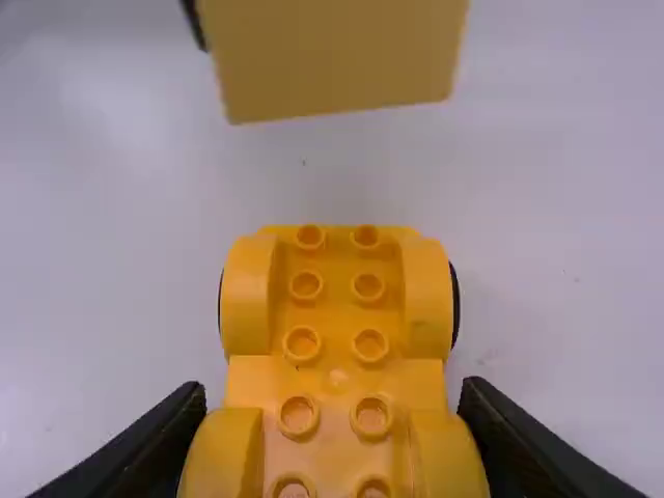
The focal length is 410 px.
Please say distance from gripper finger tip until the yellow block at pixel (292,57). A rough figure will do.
0.07 m
